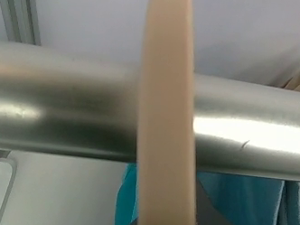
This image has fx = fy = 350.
At what distance from the camera does the surface at [14, 88] appear?
[A] 8.9cm [B] 14.2cm
A
How far into the scene is the surface at [229, 31], counting from the camera?
[A] 40.6cm [B] 17.9cm [C] 26.9cm [D] 11.9cm
A
Tell me the distance between the surface at [284, 213] and the surface at [276, 97].
[A] 26.2cm [B] 17.7cm
B
Of the surface at [247, 11] and the surface at [19, 30], which sits deeper in the scene?
[A] the surface at [19, 30] [B] the surface at [247, 11]
A
i need the depth for the surface at [284, 213]
[A] 24.4cm [B] 11.4cm
A
Out of the surface at [276, 97] and the surface at [166, 140], which one is the farther away?
[A] the surface at [276, 97] [B] the surface at [166, 140]
A
